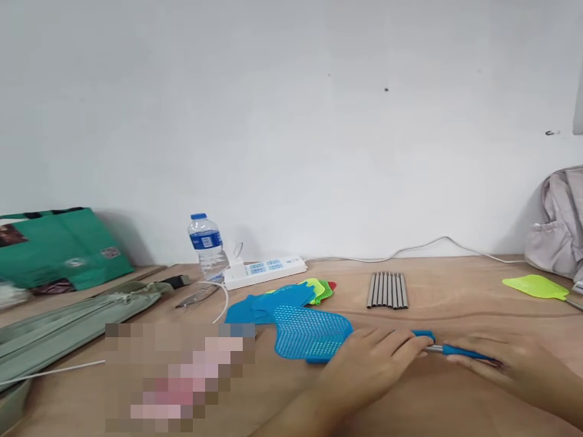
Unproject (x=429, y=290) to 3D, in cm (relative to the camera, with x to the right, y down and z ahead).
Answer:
(29.0, 20.9, 46.6)

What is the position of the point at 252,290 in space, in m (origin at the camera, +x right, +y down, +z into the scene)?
(-0.083, 0.225, 0.645)

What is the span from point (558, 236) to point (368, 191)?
471 millimetres

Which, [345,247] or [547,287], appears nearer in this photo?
[547,287]

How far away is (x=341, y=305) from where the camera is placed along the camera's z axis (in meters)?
0.49

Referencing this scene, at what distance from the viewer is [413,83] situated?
20.61 inches

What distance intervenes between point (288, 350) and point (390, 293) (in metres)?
0.27

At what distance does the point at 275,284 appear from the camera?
0.64 meters

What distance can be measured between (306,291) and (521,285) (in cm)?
47.2

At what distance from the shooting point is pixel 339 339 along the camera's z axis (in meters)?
0.29

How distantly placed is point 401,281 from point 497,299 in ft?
0.68

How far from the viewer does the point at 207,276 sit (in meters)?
0.79

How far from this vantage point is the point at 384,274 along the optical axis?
0.58 meters

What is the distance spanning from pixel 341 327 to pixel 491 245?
57.4cm

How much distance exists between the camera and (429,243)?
0.62 meters

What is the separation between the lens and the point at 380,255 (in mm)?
680

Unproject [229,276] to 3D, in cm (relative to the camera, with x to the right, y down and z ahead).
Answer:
(-13.7, 18.7, 68.3)

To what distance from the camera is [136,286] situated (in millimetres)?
782

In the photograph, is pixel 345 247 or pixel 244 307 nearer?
pixel 244 307

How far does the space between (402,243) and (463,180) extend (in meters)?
0.28
